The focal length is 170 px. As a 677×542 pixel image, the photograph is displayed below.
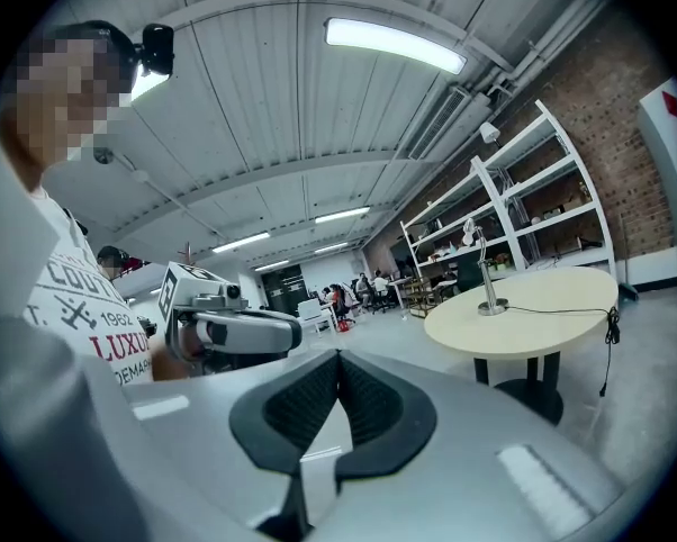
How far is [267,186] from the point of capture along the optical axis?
2.277m

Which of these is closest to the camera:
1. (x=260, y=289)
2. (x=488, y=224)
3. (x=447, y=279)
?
(x=488, y=224)

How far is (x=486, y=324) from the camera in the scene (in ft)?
1.697

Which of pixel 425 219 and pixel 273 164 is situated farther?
pixel 425 219

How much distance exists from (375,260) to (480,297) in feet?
14.622

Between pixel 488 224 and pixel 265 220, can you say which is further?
pixel 265 220

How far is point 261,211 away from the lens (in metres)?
2.898

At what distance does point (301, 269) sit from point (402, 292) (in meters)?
2.879

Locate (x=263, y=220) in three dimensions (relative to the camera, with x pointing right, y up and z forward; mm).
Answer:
(-1536, 1027, 3237)

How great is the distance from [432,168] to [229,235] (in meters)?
4.275

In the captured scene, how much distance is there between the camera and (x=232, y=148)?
4.657ft

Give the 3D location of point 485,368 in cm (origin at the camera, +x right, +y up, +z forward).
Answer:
(61.5, -41.1, 52.0)

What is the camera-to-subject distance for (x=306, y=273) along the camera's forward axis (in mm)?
4835

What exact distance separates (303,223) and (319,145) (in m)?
2.161

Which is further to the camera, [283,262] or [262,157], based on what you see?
[283,262]

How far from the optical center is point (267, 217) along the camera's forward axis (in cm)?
315.6

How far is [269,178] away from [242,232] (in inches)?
77.37

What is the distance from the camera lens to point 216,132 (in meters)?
1.139

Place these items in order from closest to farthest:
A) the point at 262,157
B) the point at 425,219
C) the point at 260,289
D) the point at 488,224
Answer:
the point at 262,157 < the point at 488,224 < the point at 425,219 < the point at 260,289

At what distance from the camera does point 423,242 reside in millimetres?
2936

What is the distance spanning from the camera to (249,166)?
177.2 centimetres

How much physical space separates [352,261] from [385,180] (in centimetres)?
257.3

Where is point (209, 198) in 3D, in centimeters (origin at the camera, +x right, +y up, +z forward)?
(-163.6, 91.7, 174.8)
